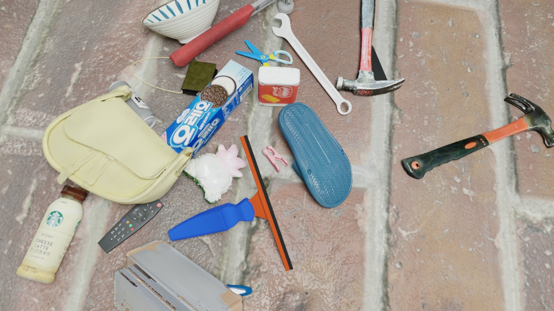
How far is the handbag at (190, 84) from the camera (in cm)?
82.3
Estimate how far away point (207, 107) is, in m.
0.744
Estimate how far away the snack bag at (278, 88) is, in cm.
77.0
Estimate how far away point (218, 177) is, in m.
0.717
